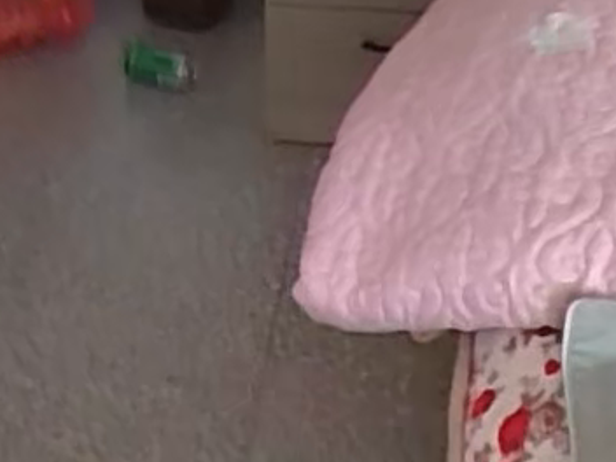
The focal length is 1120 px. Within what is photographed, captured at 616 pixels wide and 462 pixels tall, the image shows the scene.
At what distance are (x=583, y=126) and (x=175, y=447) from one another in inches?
26.20

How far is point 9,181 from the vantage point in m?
1.49

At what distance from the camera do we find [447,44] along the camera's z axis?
0.73 metres

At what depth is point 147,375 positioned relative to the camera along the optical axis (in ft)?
4.02

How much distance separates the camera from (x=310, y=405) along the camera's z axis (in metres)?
1.19

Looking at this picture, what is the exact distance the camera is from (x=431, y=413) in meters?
1.16

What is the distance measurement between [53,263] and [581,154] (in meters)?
0.88

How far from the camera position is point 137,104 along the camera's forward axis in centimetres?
167.6

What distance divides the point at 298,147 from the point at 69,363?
1.575ft

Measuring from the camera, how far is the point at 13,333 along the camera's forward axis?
1.27 m

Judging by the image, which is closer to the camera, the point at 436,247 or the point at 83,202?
the point at 436,247

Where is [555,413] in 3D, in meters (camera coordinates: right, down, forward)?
(0.128, 0.095, 0.575)

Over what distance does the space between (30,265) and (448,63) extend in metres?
0.80

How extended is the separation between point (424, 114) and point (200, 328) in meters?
0.64

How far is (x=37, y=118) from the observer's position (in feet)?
5.46

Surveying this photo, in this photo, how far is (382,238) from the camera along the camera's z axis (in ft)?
2.21

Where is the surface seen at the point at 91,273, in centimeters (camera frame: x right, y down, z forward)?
(-26.1, 5.2, 134.3)

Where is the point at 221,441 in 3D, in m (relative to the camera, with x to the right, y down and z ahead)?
(-0.091, 0.221, 1.157)

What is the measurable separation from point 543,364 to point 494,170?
0.11 meters
